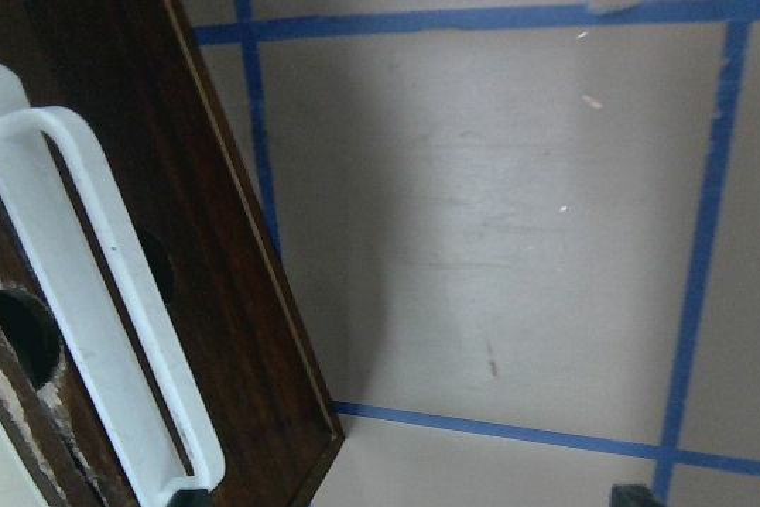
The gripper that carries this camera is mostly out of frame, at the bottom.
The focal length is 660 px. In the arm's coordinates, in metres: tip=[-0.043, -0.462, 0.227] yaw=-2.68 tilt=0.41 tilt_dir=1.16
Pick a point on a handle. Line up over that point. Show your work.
Handle: at (9, 127)
Where the gripper would land: (528, 223)
Gap right in the image ≈ -0.162 m
Gap up in the image ≈ 0.070 m
Image right, in the arm's axes = (cos(yaw), sin(yaw)) = (cos(-2.68), sin(-2.68)) = (-0.895, -0.445)
Image up, in the arm's axes = (-sin(yaw), cos(yaw)) = (0.445, -0.895)
Move = gap right · image right + gap up · image up = -0.162 · (-0.895, -0.445) + 0.070 · (0.445, -0.895) = (0.176, 0.009) m
Target = tip + move = (-0.043, -0.462) + (0.176, 0.009) = (0.133, -0.453) m
Distance to move = √(0.176² + 0.009²) = 0.176 m
Lined up to begin with (within 0.02 m)? 0.176 ≥ 0.02, so no
